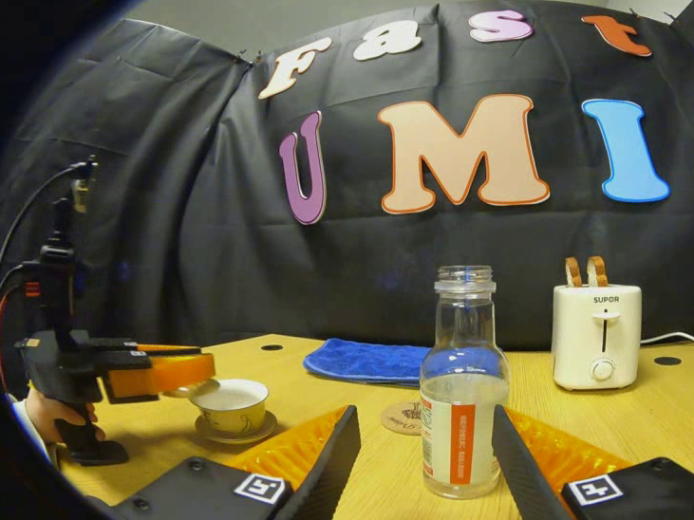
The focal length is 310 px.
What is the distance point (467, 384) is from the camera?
14.4cm

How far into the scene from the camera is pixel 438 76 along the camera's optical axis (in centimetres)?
62.5

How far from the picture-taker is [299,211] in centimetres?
79.3

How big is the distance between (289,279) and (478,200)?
0.518m

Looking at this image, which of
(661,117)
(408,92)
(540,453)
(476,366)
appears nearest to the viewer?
(540,453)

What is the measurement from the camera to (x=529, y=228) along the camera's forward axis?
501mm

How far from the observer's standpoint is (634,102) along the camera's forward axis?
1.183 feet

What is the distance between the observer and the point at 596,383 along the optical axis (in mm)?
252

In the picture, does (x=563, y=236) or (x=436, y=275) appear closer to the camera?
(x=563, y=236)

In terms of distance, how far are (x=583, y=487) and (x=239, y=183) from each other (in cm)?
102.8

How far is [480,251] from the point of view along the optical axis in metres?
0.552

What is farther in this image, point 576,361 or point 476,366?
point 576,361

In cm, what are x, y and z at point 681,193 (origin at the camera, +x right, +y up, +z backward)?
(64.3, 18.2, -31.3)

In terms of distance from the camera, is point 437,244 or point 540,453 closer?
point 540,453

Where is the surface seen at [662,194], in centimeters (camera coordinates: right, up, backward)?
(59.7, 17.3, -34.1)

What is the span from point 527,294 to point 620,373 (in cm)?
28.6

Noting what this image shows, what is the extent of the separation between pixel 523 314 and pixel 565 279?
4.61 inches

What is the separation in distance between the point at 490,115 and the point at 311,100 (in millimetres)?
565

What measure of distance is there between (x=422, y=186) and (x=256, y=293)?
54.8 centimetres

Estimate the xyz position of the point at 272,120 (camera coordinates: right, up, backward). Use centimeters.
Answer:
(-28.4, 53.0, -92.1)

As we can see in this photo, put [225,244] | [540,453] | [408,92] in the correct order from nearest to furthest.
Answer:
[540,453] < [408,92] < [225,244]

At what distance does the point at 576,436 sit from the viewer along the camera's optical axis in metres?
0.180

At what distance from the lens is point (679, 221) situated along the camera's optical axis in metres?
0.319
